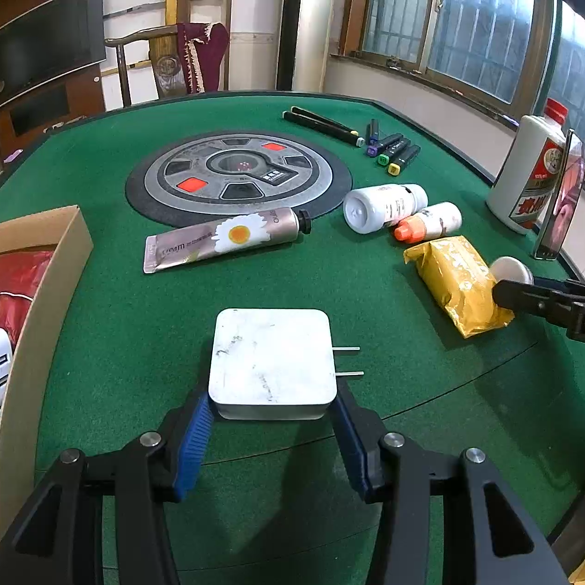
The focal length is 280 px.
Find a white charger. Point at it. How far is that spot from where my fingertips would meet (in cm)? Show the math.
Where the fingertips would meet: pixel (272, 385), depth ~ 13.1 cm
White charger: pixel (273, 360), depth ~ 11.2 cm
Ahead = object depth - fingertip depth = 11.2 - 13.1 = -1.9 cm
Right of the fingertips ~ 0.0 cm
Down from the fingertips ~ -1.5 cm
Straight-line distance = sqrt(ahead**2 + right**2 + down**2) = sqrt((-1.9)**2 + 0.0**2 + (-1.5)**2) = 2.4 cm
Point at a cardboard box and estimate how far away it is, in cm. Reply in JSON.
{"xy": [43, 295], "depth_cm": 11.5}
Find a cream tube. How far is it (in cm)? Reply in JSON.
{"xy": [223, 238], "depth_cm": 17.3}
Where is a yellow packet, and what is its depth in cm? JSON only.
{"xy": [459, 281], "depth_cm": 15.1}
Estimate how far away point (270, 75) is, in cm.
168.6
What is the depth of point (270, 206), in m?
0.218
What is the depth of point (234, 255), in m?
0.183
